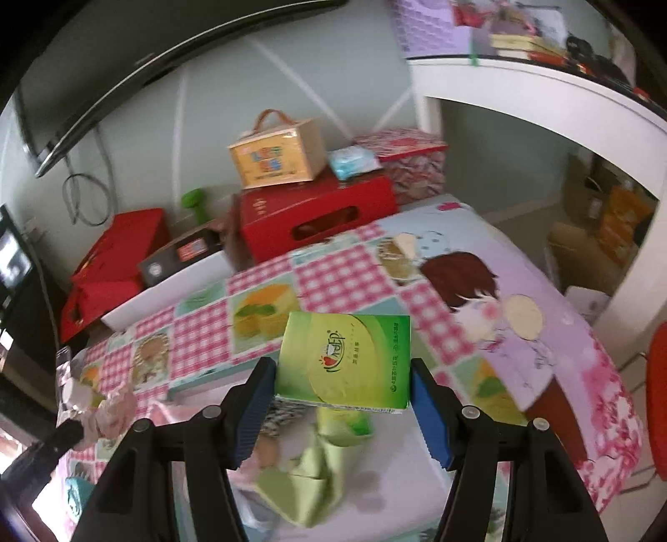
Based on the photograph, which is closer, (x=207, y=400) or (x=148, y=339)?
(x=207, y=400)

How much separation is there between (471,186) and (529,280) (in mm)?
735

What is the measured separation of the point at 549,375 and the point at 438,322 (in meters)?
0.15

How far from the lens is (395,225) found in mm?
435

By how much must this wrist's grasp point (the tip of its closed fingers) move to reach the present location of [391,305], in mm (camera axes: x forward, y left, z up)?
(200, -69, 22)

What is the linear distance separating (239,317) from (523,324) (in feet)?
1.29

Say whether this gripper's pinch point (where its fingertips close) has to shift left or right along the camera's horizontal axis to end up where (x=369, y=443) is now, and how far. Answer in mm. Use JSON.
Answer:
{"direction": "right", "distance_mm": 30}

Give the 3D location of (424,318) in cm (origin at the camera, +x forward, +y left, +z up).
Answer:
(30.5, -10.7, -3.1)

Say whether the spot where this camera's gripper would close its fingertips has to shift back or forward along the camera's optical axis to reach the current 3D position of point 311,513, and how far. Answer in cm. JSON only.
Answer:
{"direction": "forward", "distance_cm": 3.9}

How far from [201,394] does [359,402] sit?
27.6 cm

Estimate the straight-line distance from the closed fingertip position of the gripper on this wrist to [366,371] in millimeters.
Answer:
20

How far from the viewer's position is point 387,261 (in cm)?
38.2

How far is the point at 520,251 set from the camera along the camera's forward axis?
32.8 centimetres

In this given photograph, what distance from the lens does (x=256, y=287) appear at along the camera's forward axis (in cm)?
40.9

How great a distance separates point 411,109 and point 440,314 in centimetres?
67.6

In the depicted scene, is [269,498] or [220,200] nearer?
[269,498]

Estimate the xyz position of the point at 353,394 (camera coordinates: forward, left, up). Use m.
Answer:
(0.109, -0.007, -0.045)

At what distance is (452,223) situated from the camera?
1.313 ft

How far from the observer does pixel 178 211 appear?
2.092ft

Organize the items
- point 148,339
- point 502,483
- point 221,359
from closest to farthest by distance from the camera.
point 502,483
point 221,359
point 148,339

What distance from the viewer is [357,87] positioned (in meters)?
0.54

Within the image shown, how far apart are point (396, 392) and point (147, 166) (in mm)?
811

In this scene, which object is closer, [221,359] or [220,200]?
[221,359]

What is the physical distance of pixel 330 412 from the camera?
22.9 cm

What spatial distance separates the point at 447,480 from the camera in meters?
0.18

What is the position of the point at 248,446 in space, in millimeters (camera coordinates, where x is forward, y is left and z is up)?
(76, 32, -55)

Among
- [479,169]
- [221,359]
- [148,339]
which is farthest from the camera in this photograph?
[479,169]
